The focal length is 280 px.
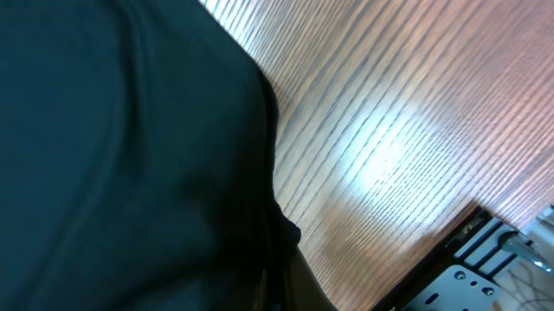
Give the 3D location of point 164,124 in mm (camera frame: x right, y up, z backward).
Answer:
(-87, 23, -222)

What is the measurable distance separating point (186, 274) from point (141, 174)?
0.11m

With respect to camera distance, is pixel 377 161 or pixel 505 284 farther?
pixel 505 284

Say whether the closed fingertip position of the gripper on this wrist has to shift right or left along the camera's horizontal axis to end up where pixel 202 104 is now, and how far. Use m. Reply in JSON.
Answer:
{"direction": "left", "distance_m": 0.056}

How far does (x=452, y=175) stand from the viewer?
0.816 ft

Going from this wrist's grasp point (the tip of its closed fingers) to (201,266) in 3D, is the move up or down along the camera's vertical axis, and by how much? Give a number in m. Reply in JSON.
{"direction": "down", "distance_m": 0.071}

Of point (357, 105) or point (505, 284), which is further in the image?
point (505, 284)

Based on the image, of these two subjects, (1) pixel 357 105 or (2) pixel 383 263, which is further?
(2) pixel 383 263

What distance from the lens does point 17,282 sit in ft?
0.85

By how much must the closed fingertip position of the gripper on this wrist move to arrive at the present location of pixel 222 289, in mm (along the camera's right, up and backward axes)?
(-50, -96, -175)

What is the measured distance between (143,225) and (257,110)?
0.476 ft

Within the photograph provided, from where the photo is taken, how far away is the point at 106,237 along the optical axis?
0.25 meters

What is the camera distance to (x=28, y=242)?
24.8 centimetres

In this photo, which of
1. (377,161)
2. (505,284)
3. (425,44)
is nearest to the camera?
(425,44)

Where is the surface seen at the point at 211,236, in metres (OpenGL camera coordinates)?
(-0.057, -0.075, -0.255)

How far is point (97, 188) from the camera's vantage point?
0.23m

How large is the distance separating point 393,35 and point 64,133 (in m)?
0.27

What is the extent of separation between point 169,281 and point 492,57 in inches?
13.28

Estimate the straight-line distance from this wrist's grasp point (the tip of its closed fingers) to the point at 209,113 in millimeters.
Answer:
152

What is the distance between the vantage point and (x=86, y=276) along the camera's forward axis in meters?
0.26

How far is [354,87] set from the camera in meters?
0.22

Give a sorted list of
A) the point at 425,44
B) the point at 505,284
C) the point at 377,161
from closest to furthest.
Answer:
the point at 425,44 → the point at 377,161 → the point at 505,284

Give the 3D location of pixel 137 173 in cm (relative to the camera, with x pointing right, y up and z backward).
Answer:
(-11.5, -1.6, -23.4)

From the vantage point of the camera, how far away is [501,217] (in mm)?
265

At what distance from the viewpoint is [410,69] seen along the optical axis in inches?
8.42

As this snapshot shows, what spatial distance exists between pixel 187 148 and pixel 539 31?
0.28 meters

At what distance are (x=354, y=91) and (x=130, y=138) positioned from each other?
18.2 centimetres
